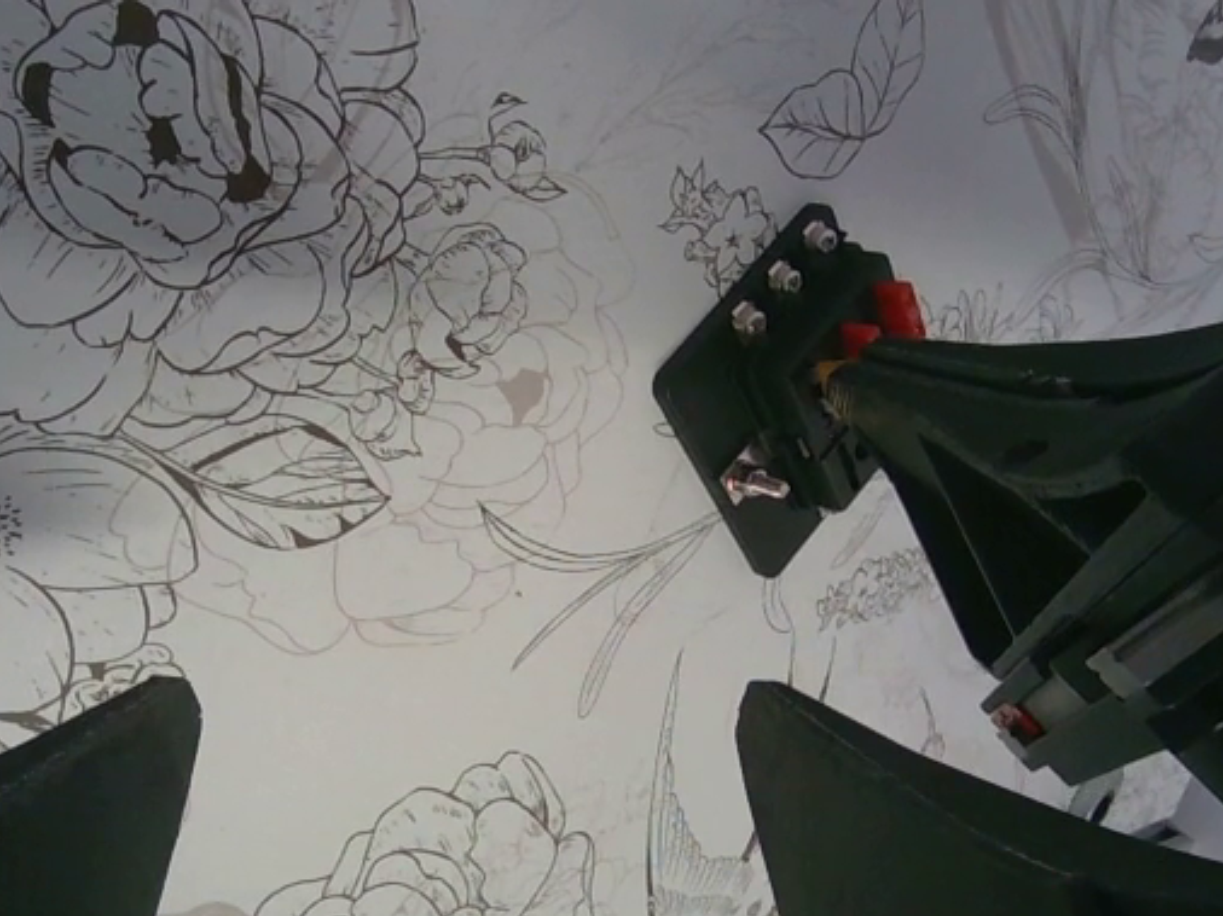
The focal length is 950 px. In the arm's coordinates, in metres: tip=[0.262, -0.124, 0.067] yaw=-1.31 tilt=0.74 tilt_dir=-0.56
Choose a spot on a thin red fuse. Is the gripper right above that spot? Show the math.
Thin red fuse: at (897, 308)
Going straight down, the gripper lands at: (273, 571)
Offset right in the image ≈ 0.165 m
Offset up in the image ≈ 0.046 m
Image right, in the arm's axes = (cos(yaw), sin(yaw)) = (cos(-1.31), sin(-1.31)) = (0.258, -0.966)
Image up, in the arm's axes = (-sin(yaw), cos(yaw)) = (0.966, 0.258)
Move = offset right × image right + offset up × image up = 0.165 × (0.258, -0.966) + 0.046 × (0.966, 0.258) = (0.087, -0.148) m
New position = tip + move = (0.262, -0.124) + (0.087, -0.148) = (0.349, -0.272) m
Distance to move = √(0.087² + (-0.148)²) = 0.172 m
Lined up (within 0.02 m)? 0.172 ≥ 0.02, so no
